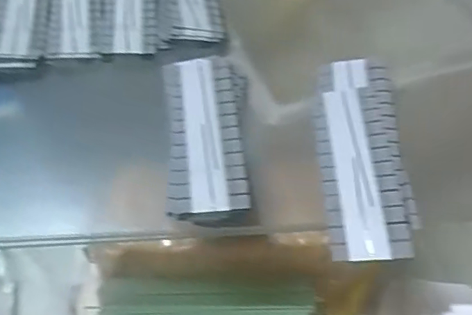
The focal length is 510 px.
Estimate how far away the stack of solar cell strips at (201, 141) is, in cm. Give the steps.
Edge pixels: (204, 58), (209, 225)
Physical size ≈ 10.2 cm
Size in the image = √((209 - 204)² + (225 - 58)²) = 167 px
Depth = focal length × physical size / size in the image = 510 × 10.2 / 167 = 31.1 cm
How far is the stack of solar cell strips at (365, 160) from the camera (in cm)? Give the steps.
Edge pixels: (349, 60), (377, 260)
Physical size ≈ 11.7 cm
Size in the image = √((377 - 349)² + (260 - 60)²) = 202 px
Depth = focal length × physical size / size in the image = 510 × 11.7 / 202 = 29.5 cm
